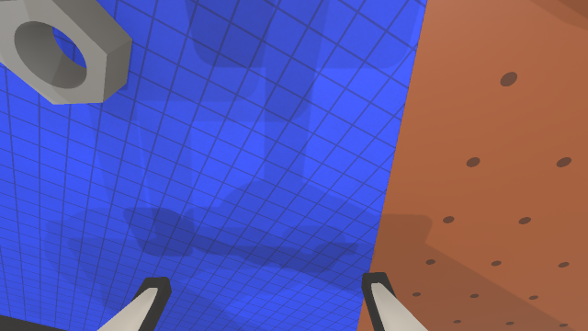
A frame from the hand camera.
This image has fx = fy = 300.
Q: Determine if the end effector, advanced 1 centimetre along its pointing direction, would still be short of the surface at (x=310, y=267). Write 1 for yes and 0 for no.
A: 1
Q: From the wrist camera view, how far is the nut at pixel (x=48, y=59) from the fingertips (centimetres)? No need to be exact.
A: about 10 centimetres
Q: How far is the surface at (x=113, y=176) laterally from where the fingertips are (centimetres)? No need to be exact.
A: left by 6 centimetres
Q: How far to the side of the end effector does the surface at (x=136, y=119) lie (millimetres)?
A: left by 43 millimetres
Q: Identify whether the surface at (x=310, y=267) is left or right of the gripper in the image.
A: right
